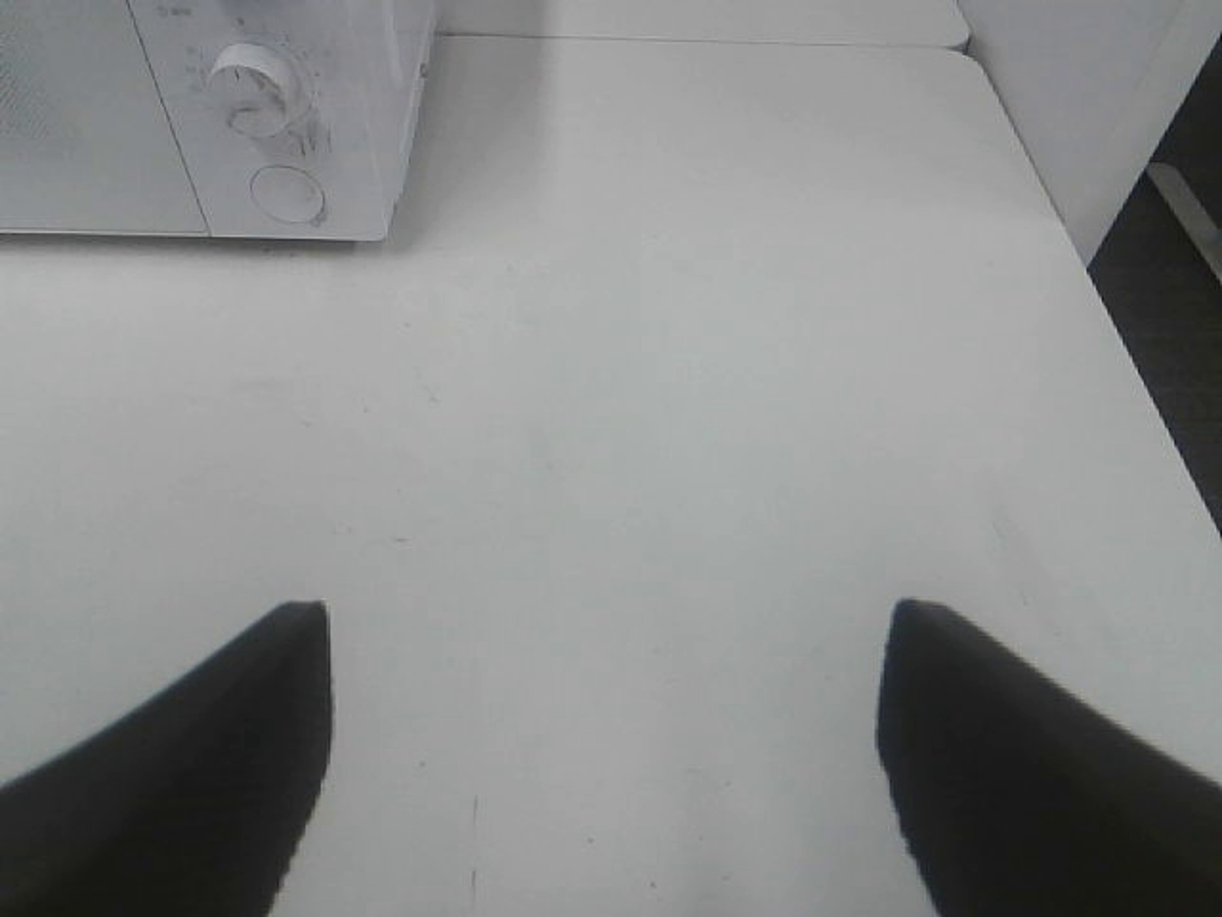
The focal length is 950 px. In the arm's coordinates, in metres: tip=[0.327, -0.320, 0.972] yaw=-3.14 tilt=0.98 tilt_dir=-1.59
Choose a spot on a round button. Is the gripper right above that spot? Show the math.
Round button: pixel (287, 191)
Where the gripper would land: below the picture
Offset right in the picture ≈ -0.148 m
Offset up in the picture ≈ 0.333 m
Picture right, in the arm's axes = (cos(yaw), sin(yaw)) = (cos(-3.14), sin(-3.14)) = (-1.000, -0.002)
Picture up, in the arm's axes = (-sin(yaw), cos(yaw)) = (0.002, -1.000)
Move = offset right × picture right + offset up × picture up = -0.148 × (-1.000, -0.002) + 0.333 × (0.002, -1.000) = (0.149, -0.333) m
Target = tip + move = (0.327, -0.320) + (0.149, -0.333) = (0.476, -0.653) m
Distance to move = √(0.149² + (-0.333)²) = 0.365 m
Lined up (within 0.02 m)? 0.365 ≥ 0.02, so no
